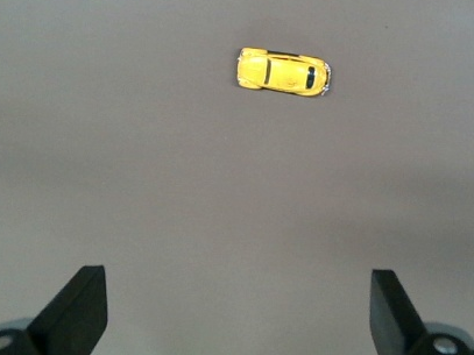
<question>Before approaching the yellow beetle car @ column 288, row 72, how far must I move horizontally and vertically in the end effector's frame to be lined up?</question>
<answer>3.3 cm to the right, 6.6 cm up.</answer>
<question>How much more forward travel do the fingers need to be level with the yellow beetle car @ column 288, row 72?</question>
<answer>36.0 cm.</answer>
